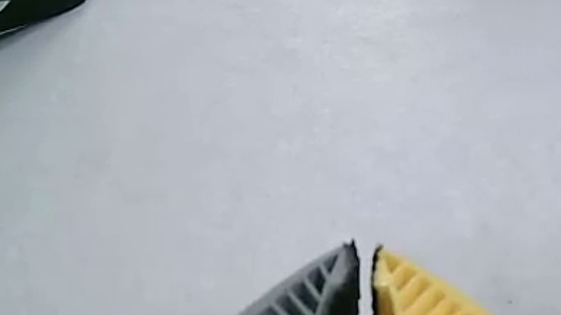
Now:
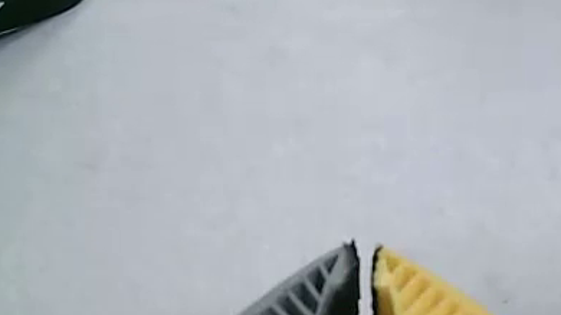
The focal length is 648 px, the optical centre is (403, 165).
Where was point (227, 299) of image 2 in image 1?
[230, 299]
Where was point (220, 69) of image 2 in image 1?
[224, 68]
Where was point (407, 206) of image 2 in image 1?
[411, 206]
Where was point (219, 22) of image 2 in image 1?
[223, 21]
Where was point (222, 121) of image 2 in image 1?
[225, 120]
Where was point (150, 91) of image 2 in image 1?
[153, 89]
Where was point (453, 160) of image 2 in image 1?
[457, 160]
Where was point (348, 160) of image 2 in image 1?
[352, 159]
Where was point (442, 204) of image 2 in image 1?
[446, 205]
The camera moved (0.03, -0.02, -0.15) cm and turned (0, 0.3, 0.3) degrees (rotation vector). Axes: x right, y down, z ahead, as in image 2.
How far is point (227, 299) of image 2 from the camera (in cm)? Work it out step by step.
Same point in image 1: (230, 299)
Lens distortion: small
With the camera's turn undone = (230, 299) rotated by (0, -0.3, -0.3) degrees = (227, 300)
Disparity in y = 300 - 299 = 1 px, too small to triangulate
Depth ≈ 27.3 cm
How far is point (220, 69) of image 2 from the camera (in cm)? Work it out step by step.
Same point in image 1: (224, 68)
Lens distortion: small
With the camera's turn undone = (224, 68) rotated by (0, -0.3, -0.3) degrees = (220, 69)
Disparity in x = 220 - 220 = 0 px, too small to triangulate
Depth ≈ 39.3 cm
